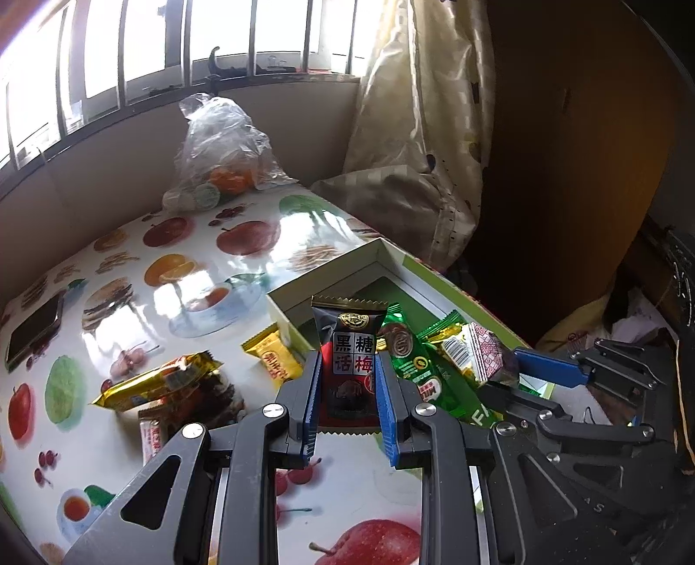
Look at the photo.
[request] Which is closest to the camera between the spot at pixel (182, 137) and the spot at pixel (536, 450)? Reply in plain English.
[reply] Weighing the spot at pixel (182, 137) against the spot at pixel (536, 450) for camera distance, the nearer is the spot at pixel (536, 450).
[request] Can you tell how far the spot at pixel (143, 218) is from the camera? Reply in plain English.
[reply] In camera coordinates, the spot at pixel (143, 218) has a depth of 38.1 cm.
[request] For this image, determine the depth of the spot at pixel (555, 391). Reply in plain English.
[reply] The image puts the spot at pixel (555, 391) at a depth of 19.5 cm.
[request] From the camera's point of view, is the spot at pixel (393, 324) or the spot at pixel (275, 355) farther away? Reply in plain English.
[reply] Between the spot at pixel (393, 324) and the spot at pixel (275, 355), the one that lies farther from the camera is the spot at pixel (393, 324).
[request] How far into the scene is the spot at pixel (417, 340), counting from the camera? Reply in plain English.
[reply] The spot at pixel (417, 340) is at a depth of 23.1 cm.
